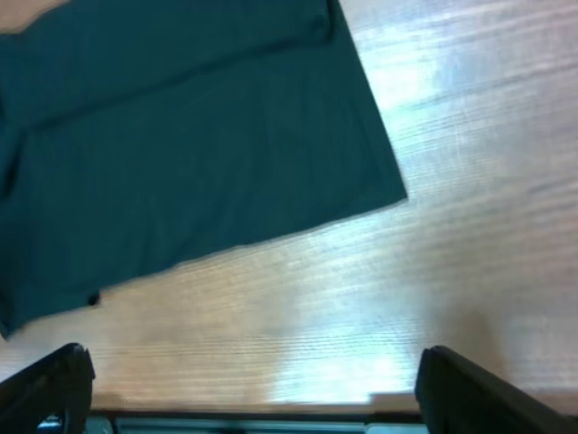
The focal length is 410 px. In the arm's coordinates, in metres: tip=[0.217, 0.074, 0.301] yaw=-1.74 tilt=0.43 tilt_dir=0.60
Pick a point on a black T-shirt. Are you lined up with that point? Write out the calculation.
Black T-shirt: pixel (156, 132)
Where the gripper would land: (355, 215)
Error right in the picture ≈ -0.220 m
Error up in the picture ≈ 0.084 m
Picture right, in the arm's axes = (cos(yaw), sin(yaw)) = (cos(-1.74), sin(-1.74)) = (-0.168, -0.986)
Picture up, in the arm's axes = (-sin(yaw), cos(yaw)) = (0.986, -0.168)
Move = error right * picture right + error up * picture up = -0.220 * (-0.168, -0.986) + 0.084 * (0.986, -0.168) = (0.120, 0.203) m
Goal = tip + move = (0.217, 0.074) + (0.120, 0.203) = (0.337, 0.277) m
Distance to move = sqrt(0.120^2 + 0.203^2) = 0.236 m
Lined up (within 0.02 m)? 0.236 >= 0.02, so no
